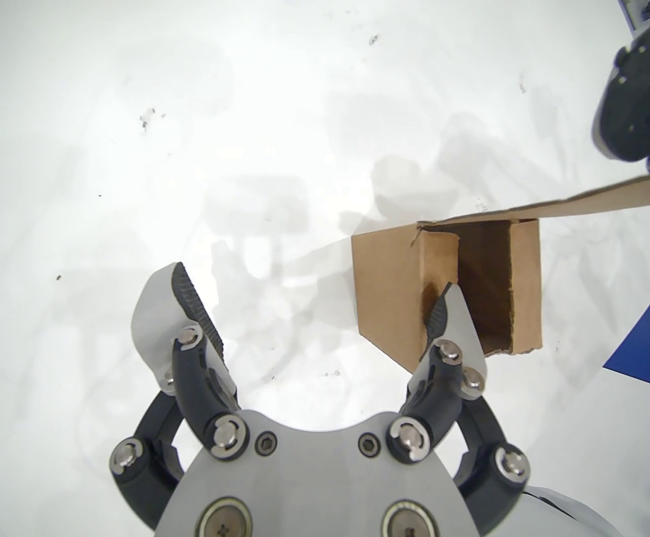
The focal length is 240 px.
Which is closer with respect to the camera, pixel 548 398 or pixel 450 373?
pixel 450 373

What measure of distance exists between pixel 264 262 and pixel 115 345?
0.113 metres

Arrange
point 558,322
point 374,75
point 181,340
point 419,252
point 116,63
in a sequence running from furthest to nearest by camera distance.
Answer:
point 558,322 → point 374,75 → point 116,63 → point 419,252 → point 181,340

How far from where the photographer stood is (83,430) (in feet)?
0.504

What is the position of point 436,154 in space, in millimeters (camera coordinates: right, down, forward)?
(101, -101, 200)

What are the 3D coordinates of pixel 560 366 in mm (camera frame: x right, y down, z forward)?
(284, 106, 263)

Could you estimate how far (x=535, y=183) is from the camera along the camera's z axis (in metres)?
0.229

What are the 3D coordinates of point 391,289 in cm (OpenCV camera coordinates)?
(4.4, 0.9, 14.4)

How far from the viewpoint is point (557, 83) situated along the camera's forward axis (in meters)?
0.226

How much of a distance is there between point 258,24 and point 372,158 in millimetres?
122

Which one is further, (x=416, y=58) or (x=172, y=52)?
(x=416, y=58)

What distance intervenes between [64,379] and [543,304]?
420mm

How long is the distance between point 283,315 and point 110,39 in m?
0.214

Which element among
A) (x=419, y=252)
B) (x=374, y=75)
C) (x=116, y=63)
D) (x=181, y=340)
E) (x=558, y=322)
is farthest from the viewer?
(x=558, y=322)

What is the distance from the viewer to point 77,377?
0.494ft

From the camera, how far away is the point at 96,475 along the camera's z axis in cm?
15.8

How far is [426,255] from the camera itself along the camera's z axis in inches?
4.51

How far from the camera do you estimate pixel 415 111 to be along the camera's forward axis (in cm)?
19.1

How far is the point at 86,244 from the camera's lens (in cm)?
14.6

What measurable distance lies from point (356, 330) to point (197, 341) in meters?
0.137

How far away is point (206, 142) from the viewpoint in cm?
15.8

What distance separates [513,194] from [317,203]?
0.194 metres

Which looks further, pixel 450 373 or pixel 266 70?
pixel 266 70
